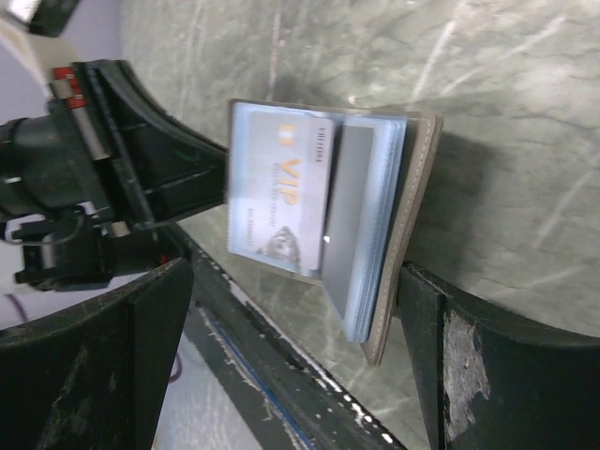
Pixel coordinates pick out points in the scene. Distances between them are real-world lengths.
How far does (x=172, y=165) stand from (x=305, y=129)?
0.104 meters

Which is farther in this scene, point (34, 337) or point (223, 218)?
point (223, 218)

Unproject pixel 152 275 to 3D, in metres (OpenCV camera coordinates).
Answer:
(-0.054, 0.018, 0.128)

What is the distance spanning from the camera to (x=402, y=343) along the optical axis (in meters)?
0.181

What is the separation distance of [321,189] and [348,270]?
0.041 m

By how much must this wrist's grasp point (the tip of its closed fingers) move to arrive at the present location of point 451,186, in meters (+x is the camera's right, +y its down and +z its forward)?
(0.063, -0.032, 0.003)

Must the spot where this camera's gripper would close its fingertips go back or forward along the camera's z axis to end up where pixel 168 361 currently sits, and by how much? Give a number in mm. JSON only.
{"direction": "back", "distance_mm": 26}

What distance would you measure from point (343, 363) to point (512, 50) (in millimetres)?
177

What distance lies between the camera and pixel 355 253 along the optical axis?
0.145 m

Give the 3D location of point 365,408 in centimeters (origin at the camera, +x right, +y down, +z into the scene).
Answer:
(3.3, 10.5, 20.6)

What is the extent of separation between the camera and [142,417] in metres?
0.104

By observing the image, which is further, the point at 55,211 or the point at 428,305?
the point at 55,211

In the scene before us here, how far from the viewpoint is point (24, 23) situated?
0.613 feet

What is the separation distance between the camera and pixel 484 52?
137 millimetres

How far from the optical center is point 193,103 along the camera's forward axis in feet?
1.233

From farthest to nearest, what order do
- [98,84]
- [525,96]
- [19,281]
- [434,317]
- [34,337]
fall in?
[19,281], [98,84], [525,96], [434,317], [34,337]

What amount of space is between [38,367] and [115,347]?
0.085 ft

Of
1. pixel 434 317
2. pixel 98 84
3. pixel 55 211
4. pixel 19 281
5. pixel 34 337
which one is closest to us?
pixel 34 337

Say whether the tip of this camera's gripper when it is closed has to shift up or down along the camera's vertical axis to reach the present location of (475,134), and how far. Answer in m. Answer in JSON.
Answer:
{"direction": "up", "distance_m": 0.051}

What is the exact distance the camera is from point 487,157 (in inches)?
5.49

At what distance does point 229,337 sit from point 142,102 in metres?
0.223

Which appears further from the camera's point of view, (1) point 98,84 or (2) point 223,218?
(2) point 223,218

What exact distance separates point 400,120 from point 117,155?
165 mm

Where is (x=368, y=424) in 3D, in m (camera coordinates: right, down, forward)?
(0.034, 0.112, 0.203)

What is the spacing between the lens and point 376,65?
18.0cm

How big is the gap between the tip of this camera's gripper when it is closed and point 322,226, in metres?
0.031

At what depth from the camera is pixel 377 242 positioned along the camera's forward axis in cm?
13.4
